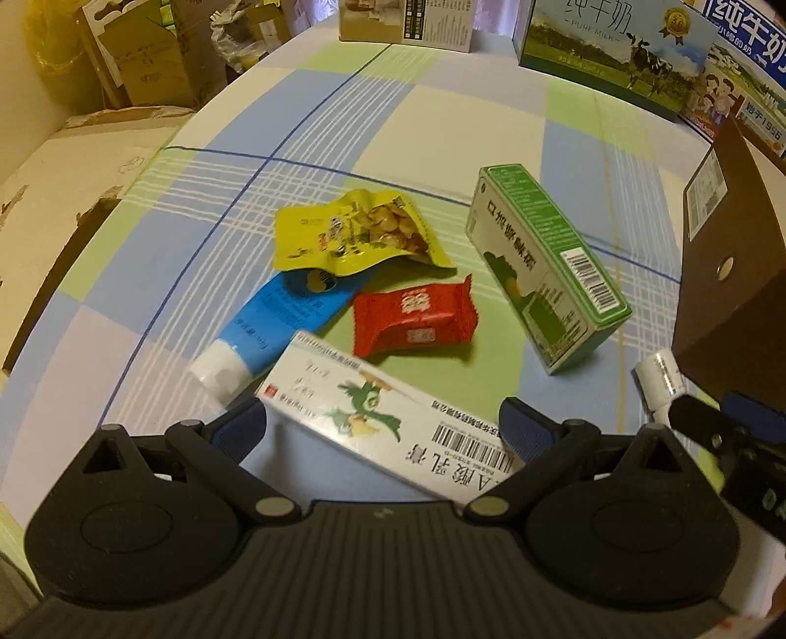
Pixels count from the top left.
From the blue tube at (279, 314), the spot where the yellow pouch at (354, 236) is lies, in the camera's frame, 4 centimeters to the right, 5 centimeters up and 2 centimeters forward.
Along the image's vertical axis, the white carton at (388, 418) is displaced from the red packet in this direction: down.
The blue tube is placed, relative to the green box at (546, 265), to the left in this shot.
Moving the blue tube over to the red packet requires a horizontal shift in the frame to the right.
